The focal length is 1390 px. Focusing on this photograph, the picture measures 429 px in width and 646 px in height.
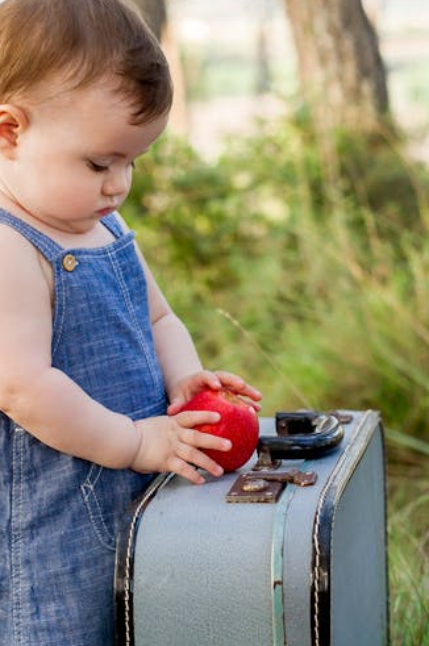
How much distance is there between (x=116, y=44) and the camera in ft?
5.99

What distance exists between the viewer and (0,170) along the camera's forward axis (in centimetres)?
191

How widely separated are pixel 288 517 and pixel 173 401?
424 mm

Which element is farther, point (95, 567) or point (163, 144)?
point (163, 144)

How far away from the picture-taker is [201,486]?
6.07ft

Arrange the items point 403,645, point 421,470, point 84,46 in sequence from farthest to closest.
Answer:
1. point 421,470
2. point 403,645
3. point 84,46

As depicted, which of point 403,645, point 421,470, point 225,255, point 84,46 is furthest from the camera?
point 225,255

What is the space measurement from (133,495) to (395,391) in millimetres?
1882

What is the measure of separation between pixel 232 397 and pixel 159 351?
0.21 meters

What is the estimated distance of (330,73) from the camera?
6462 millimetres

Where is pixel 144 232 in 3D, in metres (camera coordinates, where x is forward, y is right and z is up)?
(5.30, -0.27, 0.35)

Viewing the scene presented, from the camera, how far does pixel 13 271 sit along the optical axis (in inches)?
72.8

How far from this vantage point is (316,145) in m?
5.44

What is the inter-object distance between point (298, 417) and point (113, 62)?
57 cm

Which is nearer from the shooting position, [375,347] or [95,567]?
[95,567]

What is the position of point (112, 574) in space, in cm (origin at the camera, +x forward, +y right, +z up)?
(193, -14, -35)

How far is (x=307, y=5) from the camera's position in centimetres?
646

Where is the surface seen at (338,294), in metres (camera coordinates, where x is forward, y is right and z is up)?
(4.20, 0.37, 0.09)

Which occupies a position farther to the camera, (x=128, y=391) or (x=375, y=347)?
(x=375, y=347)

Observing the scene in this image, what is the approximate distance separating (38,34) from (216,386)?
22.5 inches

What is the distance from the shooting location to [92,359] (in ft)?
6.39

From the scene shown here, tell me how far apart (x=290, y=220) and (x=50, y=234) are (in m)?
3.18

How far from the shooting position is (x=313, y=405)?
3.76 metres
